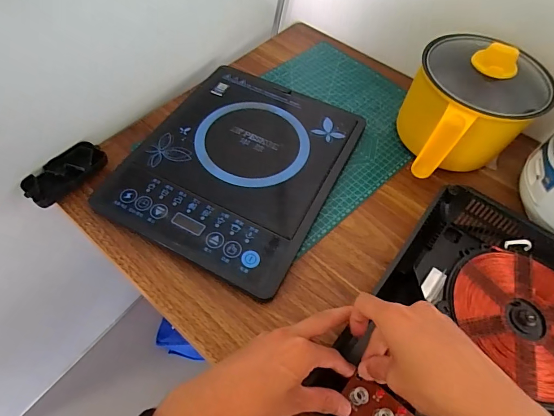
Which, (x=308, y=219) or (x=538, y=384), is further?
(x=308, y=219)

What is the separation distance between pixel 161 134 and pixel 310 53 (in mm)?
352

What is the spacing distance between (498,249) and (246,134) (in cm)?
35.9

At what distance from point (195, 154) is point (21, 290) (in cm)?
48.4

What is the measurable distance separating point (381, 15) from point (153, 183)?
0.55 metres

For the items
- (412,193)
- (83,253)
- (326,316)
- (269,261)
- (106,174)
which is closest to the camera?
(326,316)

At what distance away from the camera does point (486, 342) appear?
0.37 meters

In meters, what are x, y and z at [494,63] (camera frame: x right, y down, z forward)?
(0.277, -0.185, 0.475)

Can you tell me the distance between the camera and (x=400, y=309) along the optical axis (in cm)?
29.1

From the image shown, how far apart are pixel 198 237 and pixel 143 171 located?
0.433 feet

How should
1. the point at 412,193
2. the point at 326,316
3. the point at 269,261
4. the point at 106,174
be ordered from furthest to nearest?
the point at 412,193 → the point at 106,174 → the point at 269,261 → the point at 326,316

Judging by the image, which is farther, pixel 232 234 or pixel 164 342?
pixel 164 342

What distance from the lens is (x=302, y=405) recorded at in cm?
29.6

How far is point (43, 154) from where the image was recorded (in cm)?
51.1

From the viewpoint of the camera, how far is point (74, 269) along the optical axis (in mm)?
811

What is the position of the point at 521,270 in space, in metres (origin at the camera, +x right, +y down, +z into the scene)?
(0.274, 0.070, 0.420)

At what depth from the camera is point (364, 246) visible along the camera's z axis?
477 mm

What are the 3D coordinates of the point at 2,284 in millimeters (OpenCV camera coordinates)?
(-489, 136, 605)

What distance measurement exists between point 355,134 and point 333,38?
29.7cm

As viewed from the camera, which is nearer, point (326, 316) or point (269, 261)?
point (326, 316)

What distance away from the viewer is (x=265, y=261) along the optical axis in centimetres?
42.8

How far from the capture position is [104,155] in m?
0.49

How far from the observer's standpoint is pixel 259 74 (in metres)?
0.65
